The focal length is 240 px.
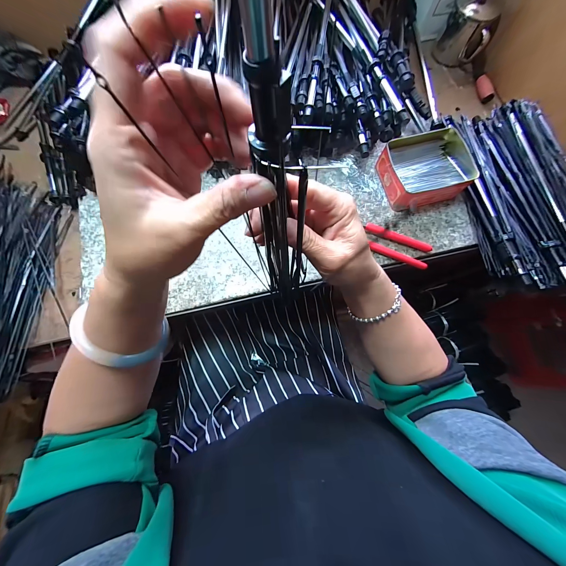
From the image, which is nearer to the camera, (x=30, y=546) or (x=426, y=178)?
(x=30, y=546)

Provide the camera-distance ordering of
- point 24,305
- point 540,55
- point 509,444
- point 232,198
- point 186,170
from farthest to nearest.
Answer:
point 540,55 > point 24,305 > point 509,444 > point 186,170 > point 232,198

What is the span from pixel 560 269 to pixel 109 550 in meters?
0.554

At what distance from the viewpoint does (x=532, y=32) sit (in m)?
0.409

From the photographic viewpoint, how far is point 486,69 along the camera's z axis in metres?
0.491

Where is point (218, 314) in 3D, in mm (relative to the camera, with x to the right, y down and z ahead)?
(-138, 68, 511)

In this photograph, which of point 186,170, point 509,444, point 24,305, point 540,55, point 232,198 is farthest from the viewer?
point 540,55

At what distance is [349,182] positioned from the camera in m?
0.405

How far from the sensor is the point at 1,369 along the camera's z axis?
33.4 cm

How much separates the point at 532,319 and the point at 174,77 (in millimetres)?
1479

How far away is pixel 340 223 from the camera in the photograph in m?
0.192

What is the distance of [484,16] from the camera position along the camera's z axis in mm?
439

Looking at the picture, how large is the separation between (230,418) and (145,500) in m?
0.198

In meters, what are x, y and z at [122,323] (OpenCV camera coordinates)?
(-0.113, 0.029, 0.169)

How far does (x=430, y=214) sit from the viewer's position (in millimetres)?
392

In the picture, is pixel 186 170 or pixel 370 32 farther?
pixel 370 32

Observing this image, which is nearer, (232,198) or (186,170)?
(232,198)

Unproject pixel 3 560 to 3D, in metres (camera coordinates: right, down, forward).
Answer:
(-0.186, 0.185, 0.159)

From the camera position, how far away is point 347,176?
0.408m

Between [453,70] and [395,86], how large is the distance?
0.296 m

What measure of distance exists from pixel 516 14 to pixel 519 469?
702mm

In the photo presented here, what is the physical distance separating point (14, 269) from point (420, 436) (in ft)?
1.956

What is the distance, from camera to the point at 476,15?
445 mm
